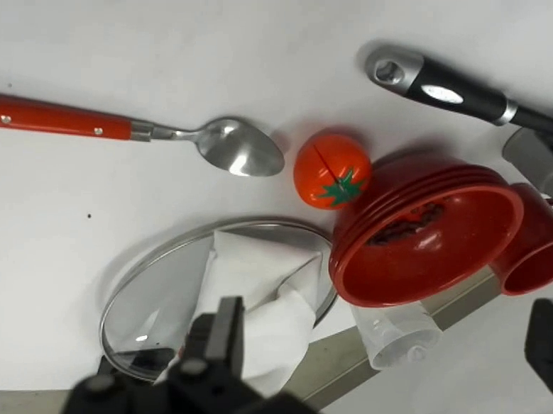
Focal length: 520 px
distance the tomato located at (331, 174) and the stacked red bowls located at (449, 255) 176mm
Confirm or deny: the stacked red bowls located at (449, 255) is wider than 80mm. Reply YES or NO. YES
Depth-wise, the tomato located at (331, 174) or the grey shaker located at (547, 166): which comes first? the tomato
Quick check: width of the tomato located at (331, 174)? 56mm
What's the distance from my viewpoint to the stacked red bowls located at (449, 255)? 484mm
